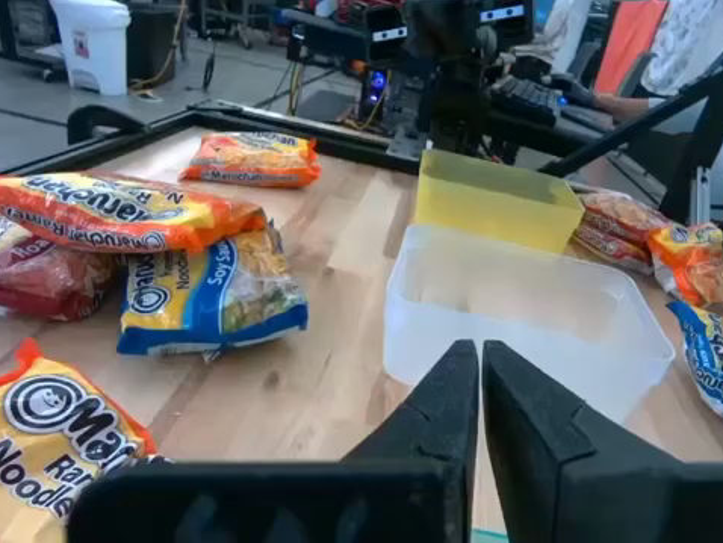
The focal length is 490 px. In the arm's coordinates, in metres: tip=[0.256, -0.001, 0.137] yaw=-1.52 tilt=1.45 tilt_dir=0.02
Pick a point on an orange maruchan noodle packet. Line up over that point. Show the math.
Orange maruchan noodle packet: pixel (93, 210)
Spot straight below the gripper: below the picture
Offset right in the picture ≈ -0.207 m
Offset up in the picture ≈ 0.193 m
Picture right, in the arm's axes = (cos(yaw), sin(yaw)) = (cos(-1.52), sin(-1.52)) = (0.051, -0.999)
Picture up, in the arm's axes = (-sin(yaw), cos(yaw)) = (0.999, 0.051)
Move = offset right * picture right + offset up * picture up = -0.207 * (0.051, -0.999) + 0.193 * (0.999, 0.051) = (0.182, 0.217) m
Target = tip + move = (0.256, -0.001) + (0.182, 0.217) = (0.438, 0.216) m
Length of the move = sqrt(0.182^2 + 0.217^2) = 0.283 m
Lined up before the move (within 0.02 m)? 0.283 >= 0.02, so no
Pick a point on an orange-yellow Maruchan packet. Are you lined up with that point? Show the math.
Orange-yellow Maruchan packet: pixel (43, 434)
Spot straight below the gripper: below the picture
Offset right in the picture ≈ -0.133 m
Offset up in the picture ≈ 0.040 m
Picture right, in the arm's axes = (cos(yaw), sin(yaw)) = (cos(-1.52), sin(-1.52)) = (0.051, -0.999)
Picture up, in the arm's axes = (-sin(yaw), cos(yaw)) = (0.999, 0.051)
Move = offset right * picture right + offset up * picture up = -0.133 * (0.051, -0.999) + 0.040 * (0.999, 0.051) = (0.033, 0.135) m
Target = tip + move = (0.256, -0.001) + (0.033, 0.135) = (0.289, 0.134) m
Length of the move = sqrt(0.033^2 + 0.135^2) = 0.139 m
Lined up (within 0.02 m)? 0.139 >= 0.02, so no
